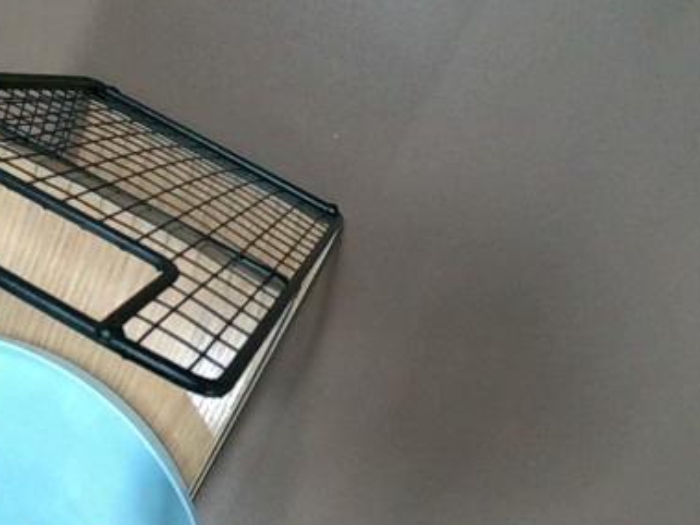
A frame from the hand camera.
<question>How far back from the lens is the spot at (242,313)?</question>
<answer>21 centimetres</answer>
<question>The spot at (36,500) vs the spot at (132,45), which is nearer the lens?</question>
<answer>The spot at (36,500)</answer>
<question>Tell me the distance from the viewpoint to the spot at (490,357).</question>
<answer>41 centimetres</answer>
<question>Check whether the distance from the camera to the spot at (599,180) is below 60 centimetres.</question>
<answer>Yes</answer>
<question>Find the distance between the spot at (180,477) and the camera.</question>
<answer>25 centimetres</answer>
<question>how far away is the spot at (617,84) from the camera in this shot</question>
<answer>37 centimetres</answer>
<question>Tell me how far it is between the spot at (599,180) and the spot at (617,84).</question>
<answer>5 centimetres</answer>
